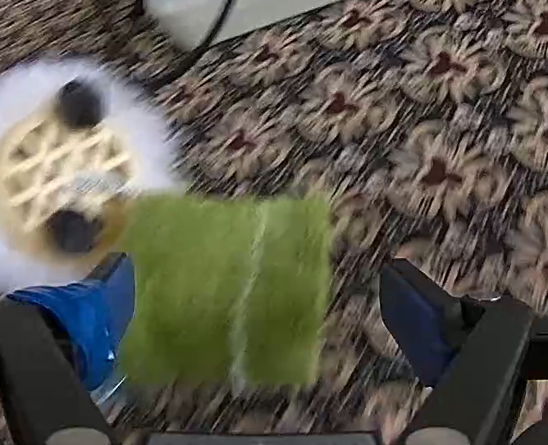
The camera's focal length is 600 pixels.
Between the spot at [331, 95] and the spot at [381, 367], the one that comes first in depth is the spot at [381, 367].
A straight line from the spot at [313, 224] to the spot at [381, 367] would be 5.2 centimetres long.
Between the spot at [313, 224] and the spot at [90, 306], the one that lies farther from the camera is the spot at [313, 224].
